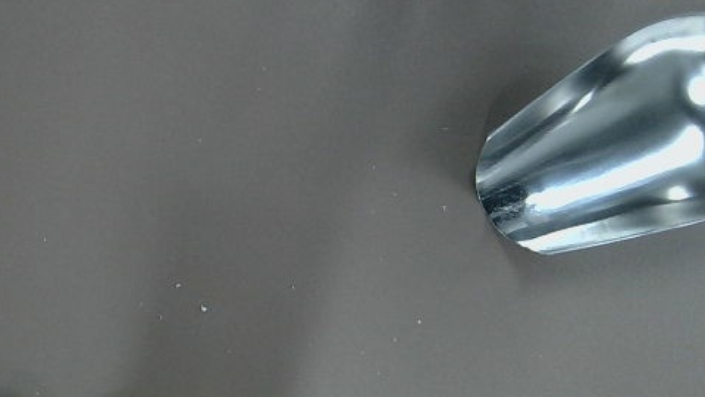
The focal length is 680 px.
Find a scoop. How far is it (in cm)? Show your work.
Pixel: (626, 152)
Opposite edges: (597, 57), (639, 235)
Span in pixels = √((639 − 597)² + (235 − 57)²) = 183 px
Physical span ≈ 9.3 cm
Depth = focal length × physical span / span in pixels = 680 × 9.3 / 183 = 34.6 cm
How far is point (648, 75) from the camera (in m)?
0.336
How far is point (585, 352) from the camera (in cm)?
35.9
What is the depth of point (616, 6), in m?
0.365
